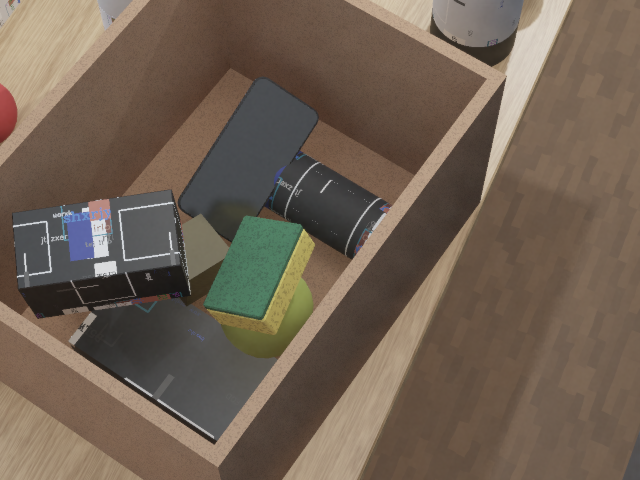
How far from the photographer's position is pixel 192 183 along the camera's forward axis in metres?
1.246

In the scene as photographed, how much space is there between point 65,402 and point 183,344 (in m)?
0.125

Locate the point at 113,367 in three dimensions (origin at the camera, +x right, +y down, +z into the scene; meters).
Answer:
(-0.181, 0.112, 1.199)

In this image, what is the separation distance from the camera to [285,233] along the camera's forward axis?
1.122 meters

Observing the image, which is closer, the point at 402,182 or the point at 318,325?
the point at 318,325

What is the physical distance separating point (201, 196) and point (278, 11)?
0.595 feet

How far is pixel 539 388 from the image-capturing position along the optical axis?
2.001 meters

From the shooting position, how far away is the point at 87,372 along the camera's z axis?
3.304ft

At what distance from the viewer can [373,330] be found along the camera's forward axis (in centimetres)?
119.8

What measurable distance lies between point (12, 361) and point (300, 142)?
33.1cm

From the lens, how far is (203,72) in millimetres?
1332

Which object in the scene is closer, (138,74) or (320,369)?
(320,369)

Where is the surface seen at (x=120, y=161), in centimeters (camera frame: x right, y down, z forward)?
(-18.6, -7.3, 127.5)

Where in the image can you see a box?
[173, 361]

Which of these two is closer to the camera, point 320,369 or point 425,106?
point 320,369

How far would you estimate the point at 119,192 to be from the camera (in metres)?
1.310

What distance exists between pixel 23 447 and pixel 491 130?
0.496m

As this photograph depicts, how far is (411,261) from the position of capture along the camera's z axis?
118.3 centimetres
